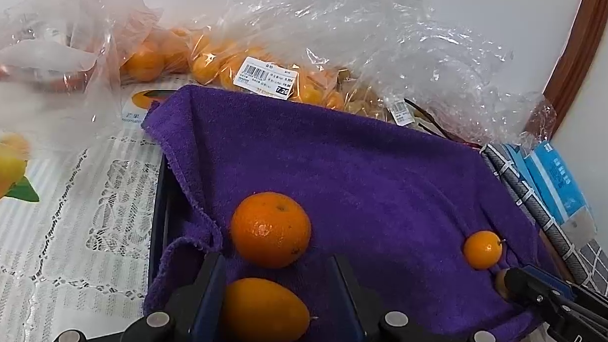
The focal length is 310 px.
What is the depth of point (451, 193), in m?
0.27
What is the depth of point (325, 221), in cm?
20.0
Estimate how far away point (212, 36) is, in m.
0.30
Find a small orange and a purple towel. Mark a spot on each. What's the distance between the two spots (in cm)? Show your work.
Small orange: pixel (269, 227), depth ≈ 14.6 cm
Purple towel: pixel (393, 198), depth ≈ 24.2 cm
Offset in the image plane ≈ 10.1 cm
Depth offset = 24.2 - 14.6 = 9.6 cm
Distance = sqrt(offset in the image plane^2 + depth offset^2) = sqrt(10.1^2 + 9.6^2) = 13.9 cm
